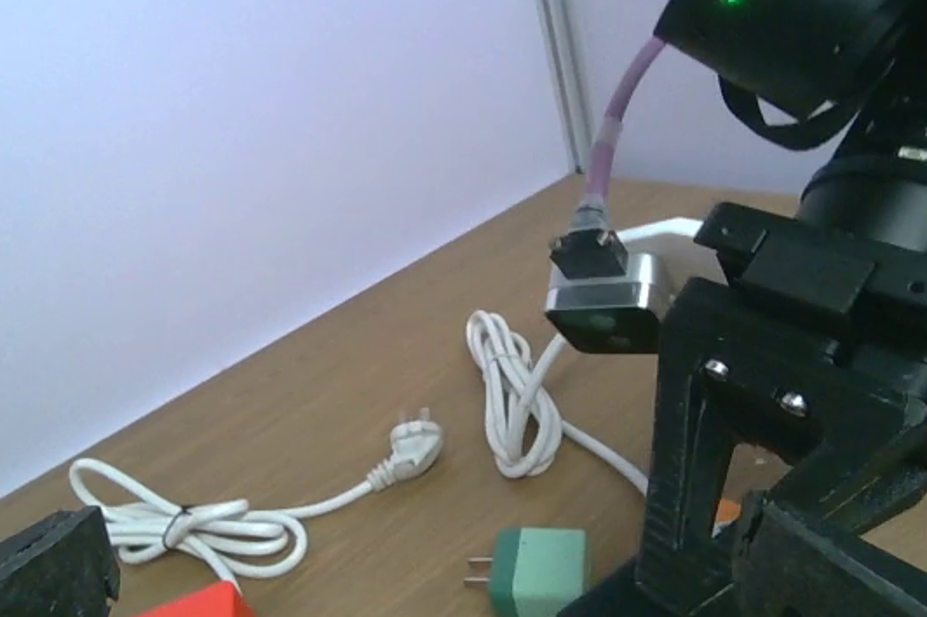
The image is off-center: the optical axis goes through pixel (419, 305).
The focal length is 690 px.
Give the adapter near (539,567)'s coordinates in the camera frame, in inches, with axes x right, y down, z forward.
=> (2.2, 4.9, 12.7)
